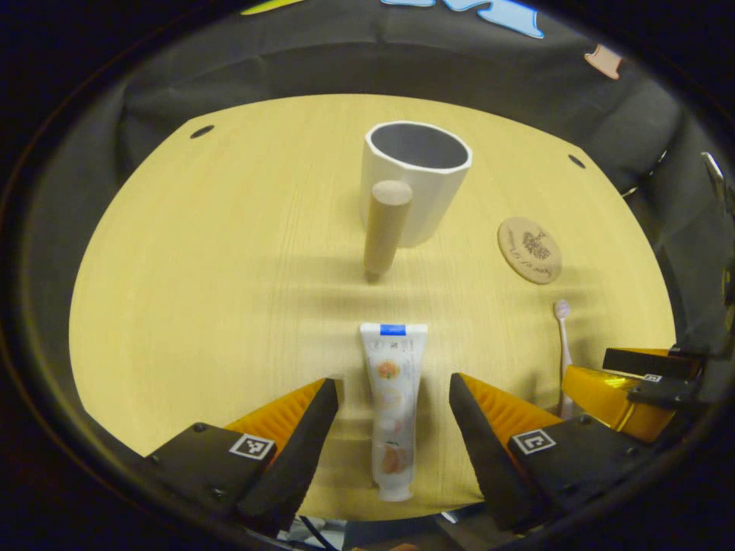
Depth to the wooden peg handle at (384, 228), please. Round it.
Measured from the camera, the wooden peg handle at (384, 228) is 15 centimeters away.

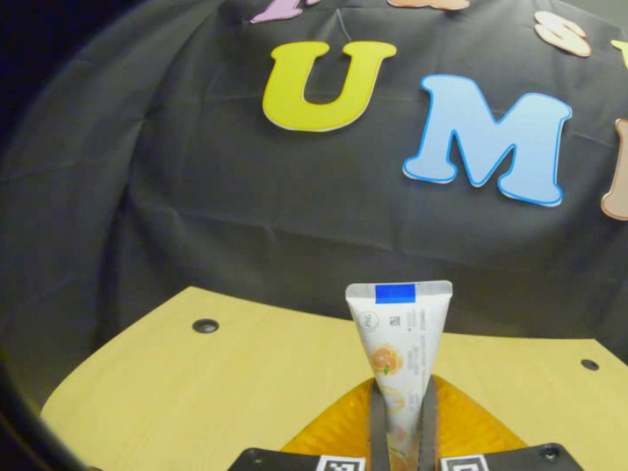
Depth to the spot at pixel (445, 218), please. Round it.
Measured from the camera, the spot at pixel (445, 218) is 59 centimeters away.

